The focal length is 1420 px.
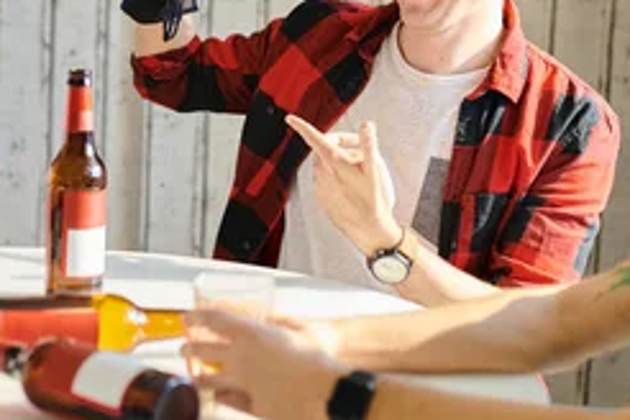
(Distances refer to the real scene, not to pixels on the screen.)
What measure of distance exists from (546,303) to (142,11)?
3.41ft

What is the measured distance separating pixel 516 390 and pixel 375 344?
0.14 metres

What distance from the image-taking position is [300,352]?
1249mm

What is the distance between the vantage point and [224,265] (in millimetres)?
1975

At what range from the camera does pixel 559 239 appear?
2.04 metres

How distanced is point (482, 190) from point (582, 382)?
166cm

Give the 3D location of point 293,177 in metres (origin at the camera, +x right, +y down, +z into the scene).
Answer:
(-0.03, -0.05, 2.24)

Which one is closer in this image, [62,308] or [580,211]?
[62,308]

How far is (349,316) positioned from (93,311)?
38 centimetres

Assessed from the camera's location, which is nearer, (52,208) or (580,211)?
(52,208)

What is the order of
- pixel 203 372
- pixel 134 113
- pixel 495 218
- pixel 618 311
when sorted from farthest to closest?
pixel 134 113 → pixel 495 218 → pixel 618 311 → pixel 203 372

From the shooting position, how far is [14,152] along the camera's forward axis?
3.51m

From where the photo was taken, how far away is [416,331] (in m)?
1.48

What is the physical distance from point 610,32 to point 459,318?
213 centimetres

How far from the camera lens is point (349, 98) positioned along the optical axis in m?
2.23

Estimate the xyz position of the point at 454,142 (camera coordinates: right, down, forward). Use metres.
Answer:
(0.20, -0.10, 2.11)

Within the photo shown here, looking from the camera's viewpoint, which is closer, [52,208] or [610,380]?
[52,208]

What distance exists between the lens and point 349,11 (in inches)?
91.5

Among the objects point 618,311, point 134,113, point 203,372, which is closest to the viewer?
point 203,372

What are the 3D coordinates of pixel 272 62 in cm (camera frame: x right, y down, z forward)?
(-7, -24, 235)

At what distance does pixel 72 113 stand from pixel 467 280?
1.97 feet

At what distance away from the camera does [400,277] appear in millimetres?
1842

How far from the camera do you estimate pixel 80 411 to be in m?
1.19
